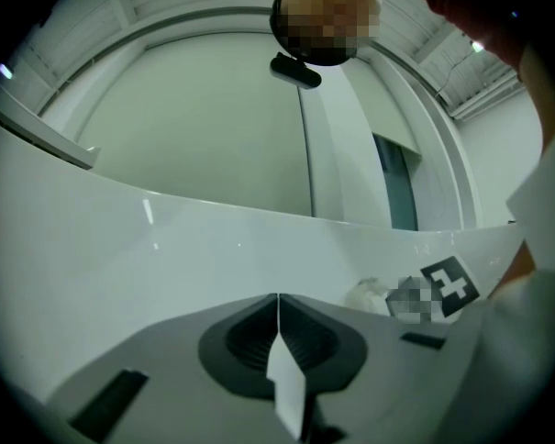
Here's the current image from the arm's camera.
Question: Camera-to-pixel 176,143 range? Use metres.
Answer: ~0.419 meters

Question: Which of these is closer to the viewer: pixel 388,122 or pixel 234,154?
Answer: pixel 234,154

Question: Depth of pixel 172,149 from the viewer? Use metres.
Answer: ~0.414 meters

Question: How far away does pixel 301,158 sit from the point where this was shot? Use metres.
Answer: ~0.527 meters

